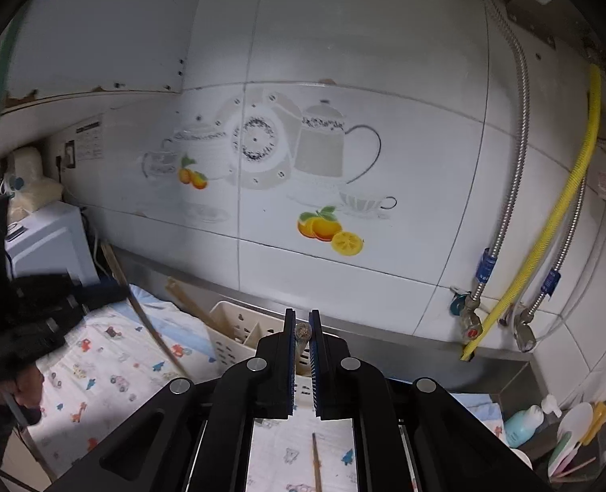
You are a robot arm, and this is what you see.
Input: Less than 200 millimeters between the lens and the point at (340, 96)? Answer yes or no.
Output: no
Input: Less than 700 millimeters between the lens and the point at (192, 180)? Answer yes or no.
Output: yes
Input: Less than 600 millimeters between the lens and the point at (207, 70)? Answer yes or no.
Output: yes
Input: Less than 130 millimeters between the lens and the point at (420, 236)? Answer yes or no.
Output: no
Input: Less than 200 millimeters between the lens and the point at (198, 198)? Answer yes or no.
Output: no
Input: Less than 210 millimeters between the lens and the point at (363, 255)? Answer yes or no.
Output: no
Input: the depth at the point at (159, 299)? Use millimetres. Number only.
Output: 495
